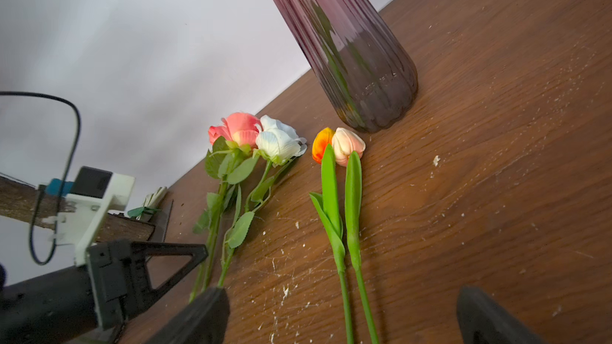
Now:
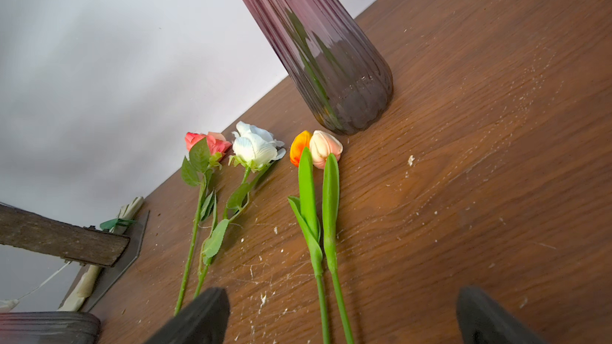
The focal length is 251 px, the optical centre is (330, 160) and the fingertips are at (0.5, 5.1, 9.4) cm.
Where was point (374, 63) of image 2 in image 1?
[399, 59]
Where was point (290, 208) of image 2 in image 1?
[311, 203]
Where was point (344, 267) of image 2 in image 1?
[367, 264]
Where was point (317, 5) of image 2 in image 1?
[344, 1]
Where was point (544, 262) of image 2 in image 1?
[580, 271]
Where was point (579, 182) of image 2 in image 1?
out of view
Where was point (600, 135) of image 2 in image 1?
out of view
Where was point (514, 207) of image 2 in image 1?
[547, 213]
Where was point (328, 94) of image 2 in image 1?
[351, 90]
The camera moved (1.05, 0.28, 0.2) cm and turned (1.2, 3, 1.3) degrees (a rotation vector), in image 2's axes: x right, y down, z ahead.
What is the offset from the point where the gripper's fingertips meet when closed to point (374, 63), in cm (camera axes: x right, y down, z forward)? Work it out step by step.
Match in image 1: (399, 59)
Lens distortion: small
Without the rotation = (399, 59) rotated by (-1.2, -3, -1.3) degrees = (382, 65)
Shift in x = 382 - 374 = 8 px, too small to triangulate
Depth by eye ≈ 26.3 cm
Right of the camera ≈ 4.7 cm
Down from the camera ≈ -9.5 cm
From the fingertips = (right, down, depth) - fingertips = (4.7, -9.5, 26.3) - (0.5, 5.1, 9.4) = (4.2, -14.6, 16.9) cm
Between the fingers? no
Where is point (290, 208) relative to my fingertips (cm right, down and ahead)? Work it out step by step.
Match in image 1: (311, 203)
Lens distortion: small
Without the rotation = (311, 203) rotated by (-1.2, -3, -1.3) degrees = (299, 209)
Shift in x = 299 - 290 = 9 px, too small to triangulate
Depth by eye ≈ 29.7 cm
Right of the camera ≈ -4.8 cm
Down from the camera ≈ 5.3 cm
From the fingertips = (right, down, depth) - fingertips = (-4.8, 5.3, 29.7) - (0.5, 5.1, 9.4) = (-5.3, 0.2, 20.3) cm
Between the fingers? no
